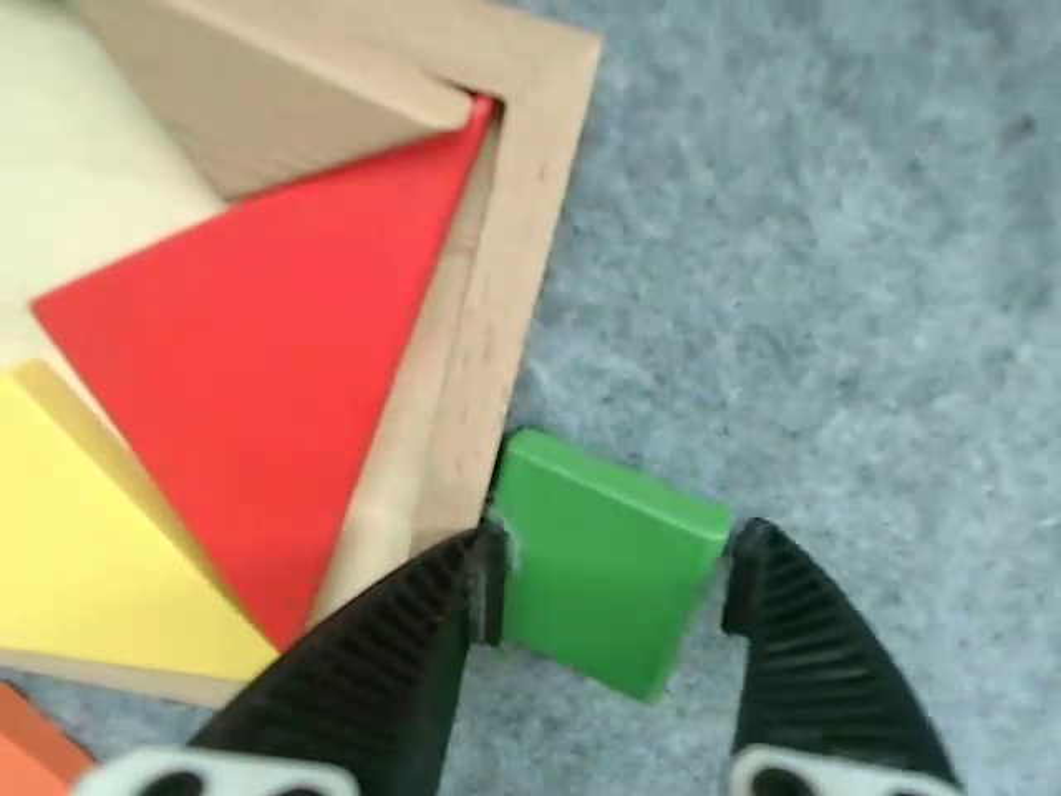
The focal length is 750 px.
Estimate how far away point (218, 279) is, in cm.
9.8
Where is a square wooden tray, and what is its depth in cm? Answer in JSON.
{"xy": [534, 218], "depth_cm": 9.3}
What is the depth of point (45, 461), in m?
0.110
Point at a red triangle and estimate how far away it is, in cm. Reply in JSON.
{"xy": [267, 382], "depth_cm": 10.3}
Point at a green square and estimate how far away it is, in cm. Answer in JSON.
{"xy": [605, 581], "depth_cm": 11.5}
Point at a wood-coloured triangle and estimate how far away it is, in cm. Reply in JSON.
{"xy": [251, 85], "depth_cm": 8.7}
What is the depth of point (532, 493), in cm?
11.2
